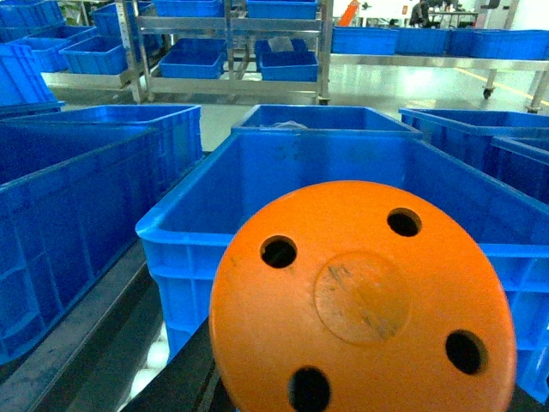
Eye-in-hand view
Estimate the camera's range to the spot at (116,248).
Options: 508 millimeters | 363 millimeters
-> 508 millimeters
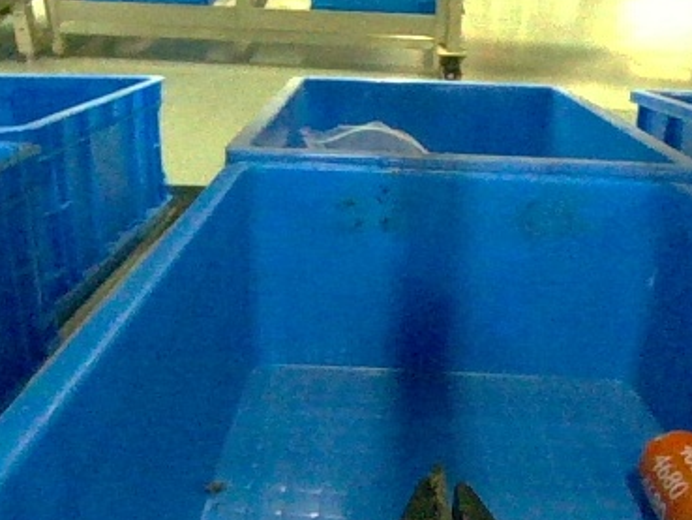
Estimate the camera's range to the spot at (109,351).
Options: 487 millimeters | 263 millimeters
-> 263 millimeters
